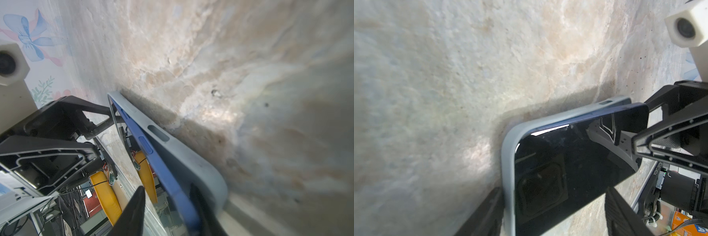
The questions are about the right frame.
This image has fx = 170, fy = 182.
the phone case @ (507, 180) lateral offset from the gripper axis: left by 2.4 centimetres
